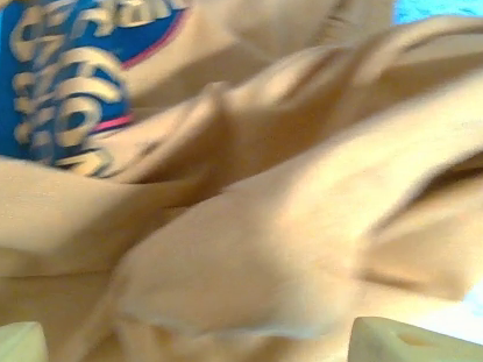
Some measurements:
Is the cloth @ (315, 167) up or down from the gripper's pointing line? up
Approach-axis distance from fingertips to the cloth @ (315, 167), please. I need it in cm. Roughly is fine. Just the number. 3
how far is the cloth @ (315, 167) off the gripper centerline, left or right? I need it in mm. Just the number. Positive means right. 28
